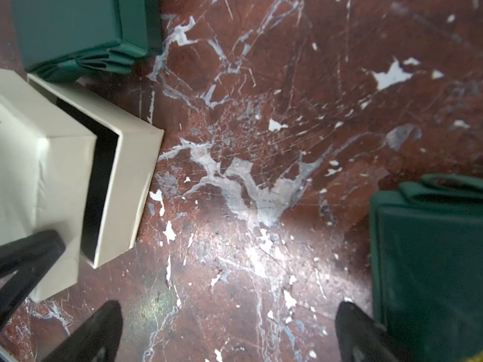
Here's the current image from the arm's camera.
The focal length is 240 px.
If the gripper were to line up with the lid at pixel column 28, row 166, would it shift left or right?
a: left b: right
a: left
How much farther forward along the tool axis is the lid at pixel column 28, row 166 than the fingertips?
a: 2.8 cm b: 1.4 cm
a: 2.8 cm
